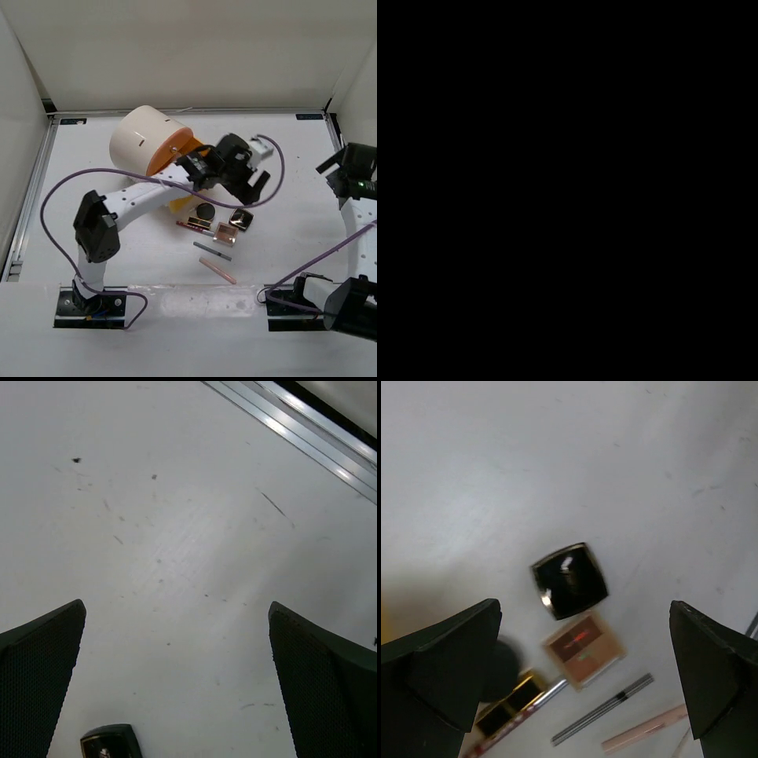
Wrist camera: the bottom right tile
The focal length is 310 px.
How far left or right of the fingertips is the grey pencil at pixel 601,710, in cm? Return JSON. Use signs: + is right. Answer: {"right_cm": 1.4}
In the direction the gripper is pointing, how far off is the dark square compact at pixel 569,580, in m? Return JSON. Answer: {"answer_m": 0.110}
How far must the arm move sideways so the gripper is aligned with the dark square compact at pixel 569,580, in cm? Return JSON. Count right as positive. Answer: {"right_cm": -2.0}
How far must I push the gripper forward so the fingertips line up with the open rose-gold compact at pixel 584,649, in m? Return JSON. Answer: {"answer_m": 0.062}
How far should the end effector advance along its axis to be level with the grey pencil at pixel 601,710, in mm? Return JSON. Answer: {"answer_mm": 15}
